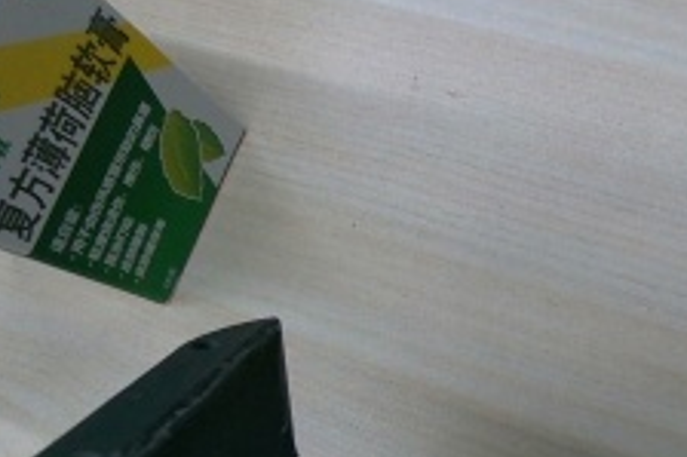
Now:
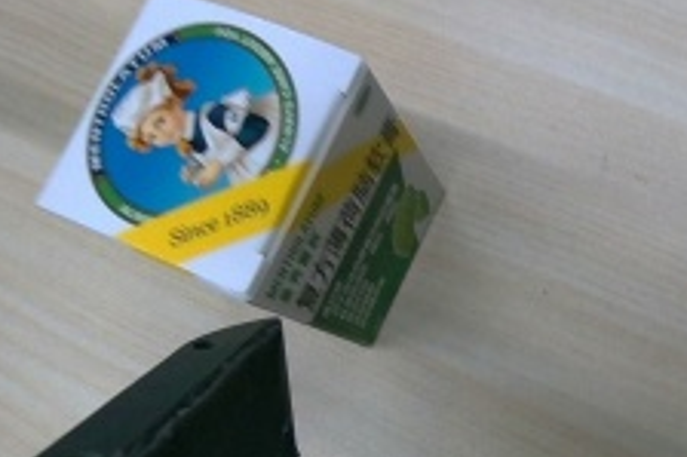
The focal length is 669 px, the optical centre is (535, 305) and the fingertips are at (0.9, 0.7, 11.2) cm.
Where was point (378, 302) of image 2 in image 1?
[161, 249]
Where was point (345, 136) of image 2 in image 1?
[11, 16]
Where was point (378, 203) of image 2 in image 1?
[119, 123]
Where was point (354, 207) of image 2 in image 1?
[68, 117]
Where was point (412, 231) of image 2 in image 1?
[199, 170]
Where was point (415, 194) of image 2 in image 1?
[189, 124]
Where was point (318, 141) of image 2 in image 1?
out of view
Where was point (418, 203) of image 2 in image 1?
[199, 137]
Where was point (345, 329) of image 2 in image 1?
[106, 274]
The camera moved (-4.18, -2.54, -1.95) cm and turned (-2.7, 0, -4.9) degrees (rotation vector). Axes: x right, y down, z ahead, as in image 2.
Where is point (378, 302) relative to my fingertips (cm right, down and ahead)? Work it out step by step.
In image 1: (161, 249)
Lens distortion: small
With the camera's turn undone = (161, 249) rotated by (2.7, 0, 4.9) degrees = (166, 185)
Disparity in x = 166 - 378 = -212 px
Pixels from centre = 166 - 535 = -369 px
Depth = (focal length * move right - pixels from centre * move ahead) / disparity = (669 * (-4.18) - (-369) * (-1.95)) / (-212) = (-2796.42 - 719.55) / (-212) = -3515.97 / (-212) = 16.6 cm
Right of the camera = (x - centre x) * depth / focal length = (378 - 535) * 16.6 / 669 = -3.9 cm
Down from the camera = (y - centre y) * depth / focal length = (302 - 305) * 16.6 / 669 = -0.1 cm
Offset = (right, down, depth) - fingertips = (-3.9, -0.1, 16.6) - (0.9, 0.7, 11.2) = (-4.8, -0.8, 5.4) cm
Would the fingertips close on that exact spot? no
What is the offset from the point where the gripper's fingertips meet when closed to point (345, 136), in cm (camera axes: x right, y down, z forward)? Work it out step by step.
In image 1: (11, 16)
Lens distortion: small
With the camera's turn undone = (11, 16) rotated by (2.7, 0, 4.9) degrees = (27, -67)
Disparity in x = 27 - 345 = -318 px
Pixels from centre = 27 - 535 = -508 px
Depth = (focal length * move right - pixels from centre * move ahead) / disparity = (669 * (-4.18) - (-508) * (-1.95)) / (-318) = (-2796.42 - 990.6) / (-318) = -3787.02 / (-318) = 11.9 cm
Right of the camera = (x - centre x) * depth / focal length = (345 - 535) * 11.9 / 669 = -3.4 cm
Down from the camera = (y - centre y) * depth / focal length = (136 - 305) * 11.9 / 669 = -3.0 cm
Offset = (right, down, depth) - fingertips = (-3.4, -3.0, 11.9) - (0.9, 0.7, 11.2) = (-4.3, -3.7, 0.7) cm
Would the fingertips close on that exact spot? no
